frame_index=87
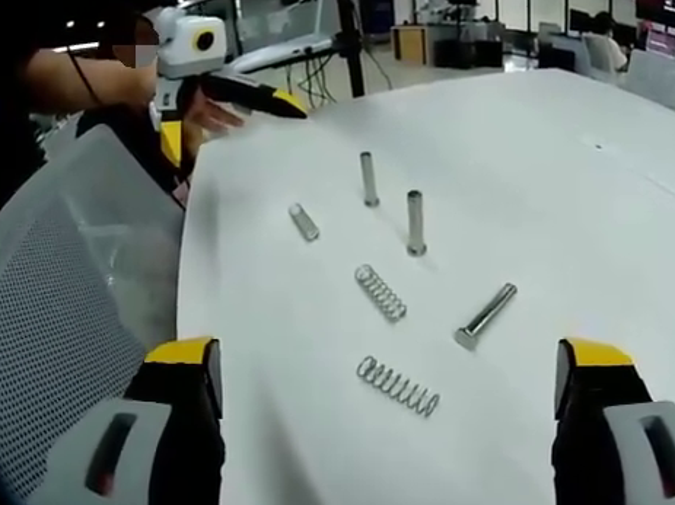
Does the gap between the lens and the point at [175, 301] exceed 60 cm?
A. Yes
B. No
B
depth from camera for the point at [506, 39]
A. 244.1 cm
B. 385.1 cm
B
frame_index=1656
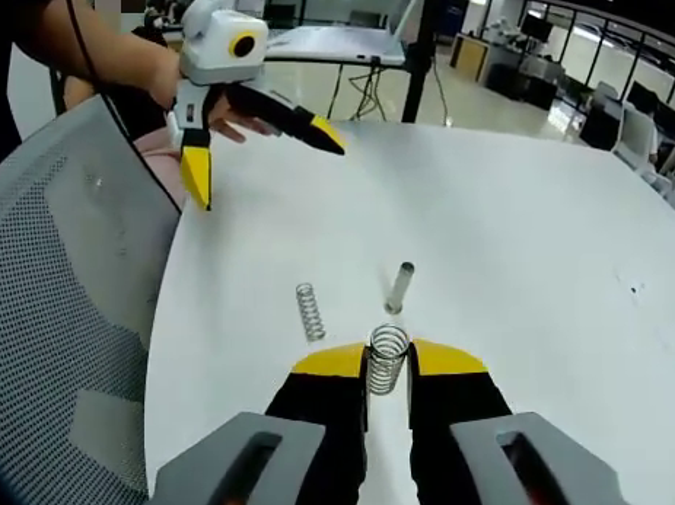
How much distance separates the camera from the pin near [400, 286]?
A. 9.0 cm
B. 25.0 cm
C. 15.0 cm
B
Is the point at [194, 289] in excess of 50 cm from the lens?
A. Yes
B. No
B
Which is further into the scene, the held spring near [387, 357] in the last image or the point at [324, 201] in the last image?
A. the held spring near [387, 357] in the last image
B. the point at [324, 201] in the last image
B
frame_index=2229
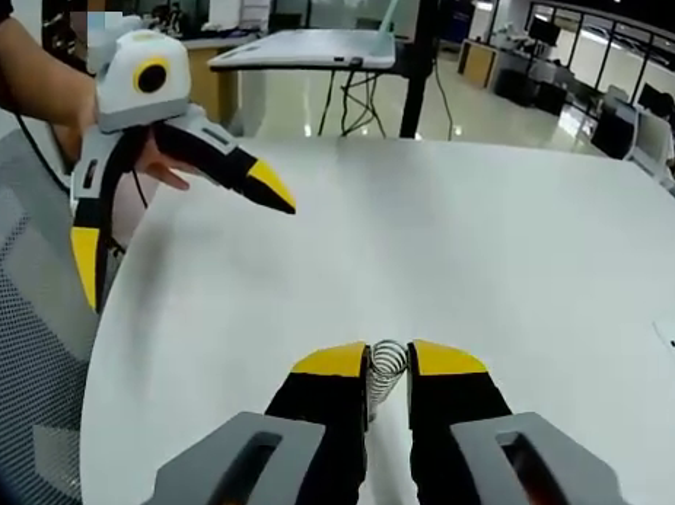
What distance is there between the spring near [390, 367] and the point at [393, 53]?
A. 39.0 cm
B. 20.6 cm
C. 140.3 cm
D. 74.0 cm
A
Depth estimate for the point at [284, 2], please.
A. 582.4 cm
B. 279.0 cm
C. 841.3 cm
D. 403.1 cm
D
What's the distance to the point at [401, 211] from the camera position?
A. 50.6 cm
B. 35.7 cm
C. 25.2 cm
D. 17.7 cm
B
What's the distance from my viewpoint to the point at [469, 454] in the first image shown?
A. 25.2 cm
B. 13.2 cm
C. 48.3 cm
B
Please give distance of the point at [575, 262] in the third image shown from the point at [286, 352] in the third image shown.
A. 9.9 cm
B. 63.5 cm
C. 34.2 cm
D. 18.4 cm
C
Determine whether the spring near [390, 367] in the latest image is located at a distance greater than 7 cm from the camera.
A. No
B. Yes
B
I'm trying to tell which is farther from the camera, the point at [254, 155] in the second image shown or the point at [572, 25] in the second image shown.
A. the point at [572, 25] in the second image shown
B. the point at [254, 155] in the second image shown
A
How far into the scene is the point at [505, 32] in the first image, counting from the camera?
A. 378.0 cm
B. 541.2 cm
A
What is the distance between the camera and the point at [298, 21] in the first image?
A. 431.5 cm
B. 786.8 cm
A
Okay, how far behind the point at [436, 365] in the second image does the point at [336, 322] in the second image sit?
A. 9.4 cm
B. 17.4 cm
B
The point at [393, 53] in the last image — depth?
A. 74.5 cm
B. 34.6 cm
B
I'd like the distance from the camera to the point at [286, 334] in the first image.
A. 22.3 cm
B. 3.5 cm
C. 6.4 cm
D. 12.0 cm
A
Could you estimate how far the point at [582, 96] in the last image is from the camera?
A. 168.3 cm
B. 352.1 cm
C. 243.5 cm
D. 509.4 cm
B
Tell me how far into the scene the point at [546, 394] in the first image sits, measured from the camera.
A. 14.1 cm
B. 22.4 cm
A
